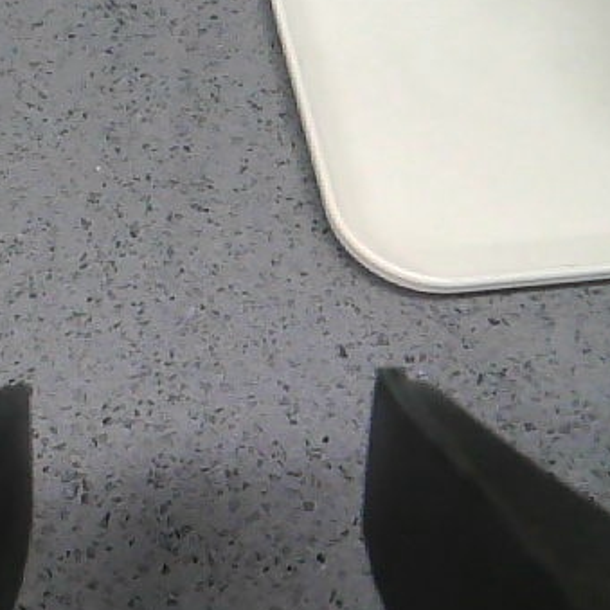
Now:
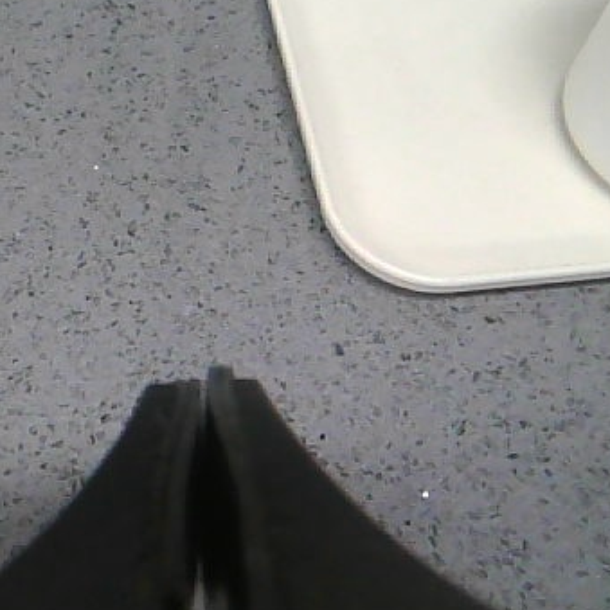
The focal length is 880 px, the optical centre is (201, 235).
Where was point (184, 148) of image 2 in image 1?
[187, 149]
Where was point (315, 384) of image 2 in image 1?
[318, 386]
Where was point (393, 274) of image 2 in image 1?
[397, 274]
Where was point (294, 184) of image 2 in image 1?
[296, 185]
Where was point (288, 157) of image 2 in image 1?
[291, 158]
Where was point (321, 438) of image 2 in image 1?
[324, 440]
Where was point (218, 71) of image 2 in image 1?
[220, 71]
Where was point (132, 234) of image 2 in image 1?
[134, 235]
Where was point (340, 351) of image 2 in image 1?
[344, 353]
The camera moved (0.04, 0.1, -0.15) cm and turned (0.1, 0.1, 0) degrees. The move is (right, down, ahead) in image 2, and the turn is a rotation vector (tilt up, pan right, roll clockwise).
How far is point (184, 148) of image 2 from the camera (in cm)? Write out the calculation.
Match in image 1: (187, 149)
Lens distortion: small
With the camera's turn undone = (187, 149) rotated by (-0.1, -0.1, 0) degrees = (185, 151)
Shift in y = 151 - 148 = 3 px, too small to triangulate
Depth ≈ 30.3 cm
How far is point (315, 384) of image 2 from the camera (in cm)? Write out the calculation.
Match in image 1: (318, 386)
Lens distortion: small
With the camera's turn undone = (318, 386) rotated by (-0.1, -0.1, 0) degrees = (316, 388)
Shift in y = 388 - 384 = 4 px, too small to triangulate
Depth ≈ 26.1 cm
